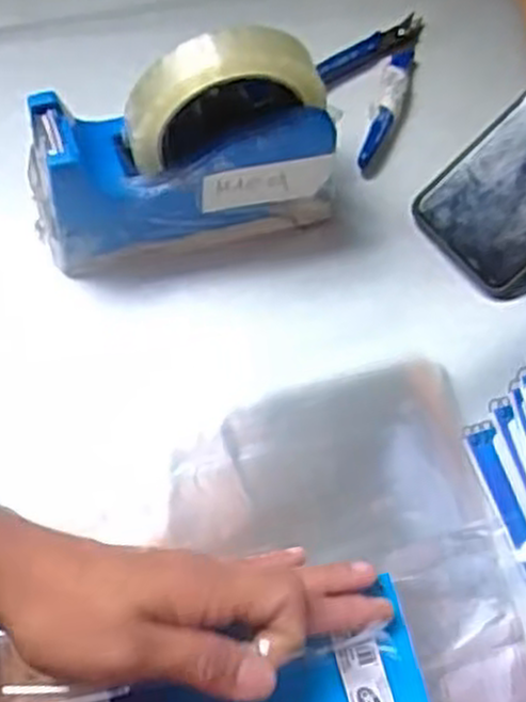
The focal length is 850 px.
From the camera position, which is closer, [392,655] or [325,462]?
[392,655]

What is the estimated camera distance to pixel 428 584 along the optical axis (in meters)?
0.415

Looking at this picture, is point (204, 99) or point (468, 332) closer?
point (204, 99)

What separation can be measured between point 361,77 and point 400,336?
18.3 centimetres

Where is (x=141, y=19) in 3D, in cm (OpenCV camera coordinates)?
(-7.7, -21.0, 56.6)

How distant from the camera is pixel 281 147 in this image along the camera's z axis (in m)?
0.453

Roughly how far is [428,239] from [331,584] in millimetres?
239

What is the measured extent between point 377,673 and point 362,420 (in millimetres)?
140

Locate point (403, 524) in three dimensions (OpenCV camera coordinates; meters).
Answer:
(0.071, 0.088, 0.421)

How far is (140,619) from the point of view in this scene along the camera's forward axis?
300 mm

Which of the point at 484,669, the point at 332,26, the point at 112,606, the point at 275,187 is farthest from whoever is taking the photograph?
the point at 332,26

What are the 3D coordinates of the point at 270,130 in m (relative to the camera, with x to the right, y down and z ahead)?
(0.004, -0.110, 0.442)

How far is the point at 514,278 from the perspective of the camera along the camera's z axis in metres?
0.490

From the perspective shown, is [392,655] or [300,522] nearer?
[392,655]

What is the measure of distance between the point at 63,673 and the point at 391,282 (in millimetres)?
294

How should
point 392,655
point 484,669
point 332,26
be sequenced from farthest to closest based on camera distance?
point 332,26 → point 484,669 → point 392,655

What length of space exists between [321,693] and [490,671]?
118 millimetres

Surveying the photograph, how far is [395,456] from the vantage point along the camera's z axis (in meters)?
0.440

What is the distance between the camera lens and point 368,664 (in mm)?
351

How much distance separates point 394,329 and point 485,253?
0.070m

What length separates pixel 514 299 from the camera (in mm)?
491

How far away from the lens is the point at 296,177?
472 mm

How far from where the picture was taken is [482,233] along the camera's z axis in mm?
497
